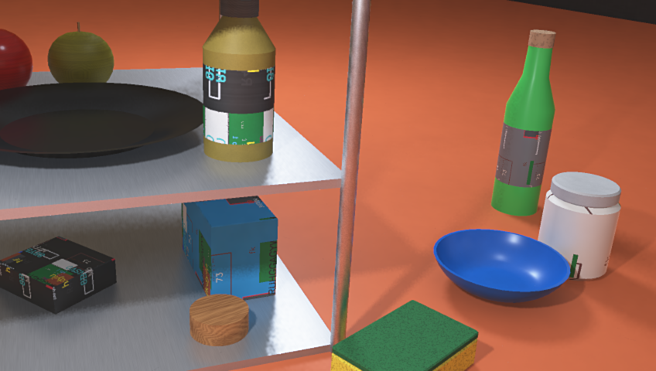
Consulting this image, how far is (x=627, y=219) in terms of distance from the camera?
2.945 ft

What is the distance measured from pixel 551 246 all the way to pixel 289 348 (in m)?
0.319

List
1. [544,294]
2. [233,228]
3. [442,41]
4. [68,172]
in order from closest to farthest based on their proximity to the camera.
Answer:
[68,172], [233,228], [544,294], [442,41]

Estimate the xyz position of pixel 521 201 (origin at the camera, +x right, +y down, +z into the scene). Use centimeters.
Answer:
(24.8, 2.0, 88.0)

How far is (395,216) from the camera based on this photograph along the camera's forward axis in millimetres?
866

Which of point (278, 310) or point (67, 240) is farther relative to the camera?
point (67, 240)

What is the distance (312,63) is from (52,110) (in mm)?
1127

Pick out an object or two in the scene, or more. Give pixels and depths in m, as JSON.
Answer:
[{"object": "plate", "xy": [92, 118], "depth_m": 0.627}, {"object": "bottle", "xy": [526, 132], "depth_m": 0.847}]

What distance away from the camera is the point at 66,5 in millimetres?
2451

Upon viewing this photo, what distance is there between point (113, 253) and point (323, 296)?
0.746 ft

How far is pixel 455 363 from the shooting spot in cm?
55.4

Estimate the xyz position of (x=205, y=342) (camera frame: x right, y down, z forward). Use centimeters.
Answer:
(-10.3, 13.2, 57.4)

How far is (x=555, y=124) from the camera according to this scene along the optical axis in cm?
131.6

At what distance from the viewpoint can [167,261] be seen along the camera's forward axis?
70.6 cm

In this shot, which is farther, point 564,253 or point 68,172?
point 564,253

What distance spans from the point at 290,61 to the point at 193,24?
0.611 metres

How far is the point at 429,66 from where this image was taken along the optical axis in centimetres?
176.7

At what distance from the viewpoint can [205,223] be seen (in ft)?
2.036
